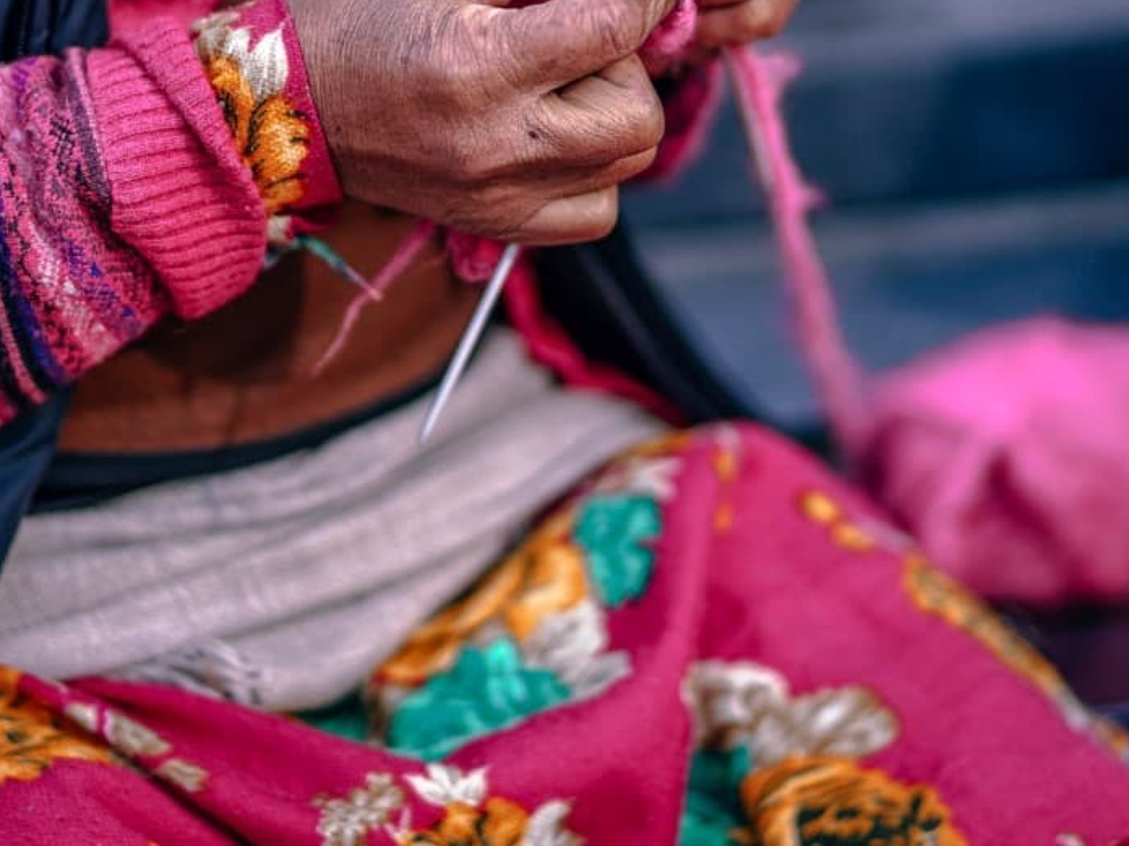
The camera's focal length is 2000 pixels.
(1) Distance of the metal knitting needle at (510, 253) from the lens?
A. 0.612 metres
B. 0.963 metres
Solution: A
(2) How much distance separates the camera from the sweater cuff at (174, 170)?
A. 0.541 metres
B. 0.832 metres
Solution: A
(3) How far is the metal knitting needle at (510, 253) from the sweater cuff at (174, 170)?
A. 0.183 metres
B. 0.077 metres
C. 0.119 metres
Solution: C
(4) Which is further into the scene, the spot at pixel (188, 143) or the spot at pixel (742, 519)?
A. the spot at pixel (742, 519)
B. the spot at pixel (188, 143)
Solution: A
